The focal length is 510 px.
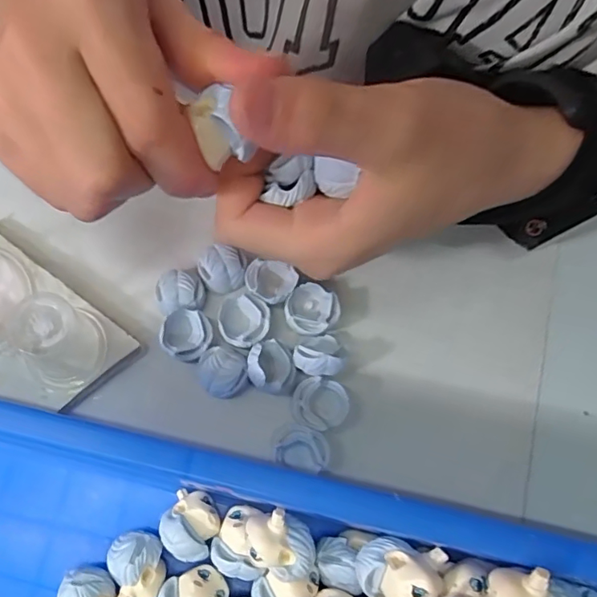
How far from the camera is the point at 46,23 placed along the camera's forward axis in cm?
14.1

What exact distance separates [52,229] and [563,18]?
0.23 meters

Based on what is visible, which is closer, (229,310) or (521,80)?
(521,80)

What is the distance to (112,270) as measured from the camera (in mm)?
250

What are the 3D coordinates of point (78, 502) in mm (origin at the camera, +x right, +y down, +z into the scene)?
(-99, 92, 201)

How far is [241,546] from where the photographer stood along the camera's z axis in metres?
0.18

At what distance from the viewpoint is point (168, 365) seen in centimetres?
23.6

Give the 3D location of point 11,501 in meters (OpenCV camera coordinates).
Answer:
(-0.130, 0.092, 0.196)

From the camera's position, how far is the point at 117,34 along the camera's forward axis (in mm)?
143

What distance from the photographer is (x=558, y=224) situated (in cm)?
24.3

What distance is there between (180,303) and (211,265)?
23mm

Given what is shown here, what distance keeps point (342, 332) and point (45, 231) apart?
0.525 ft

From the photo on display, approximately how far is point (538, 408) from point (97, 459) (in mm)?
204

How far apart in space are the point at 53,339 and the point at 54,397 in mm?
38

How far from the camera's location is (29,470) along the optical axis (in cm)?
20.3

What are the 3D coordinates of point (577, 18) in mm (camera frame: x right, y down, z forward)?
(93, -95, 230)

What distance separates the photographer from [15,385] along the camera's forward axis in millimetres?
209

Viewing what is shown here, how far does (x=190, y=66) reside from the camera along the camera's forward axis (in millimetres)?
166

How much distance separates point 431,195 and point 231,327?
0.10m
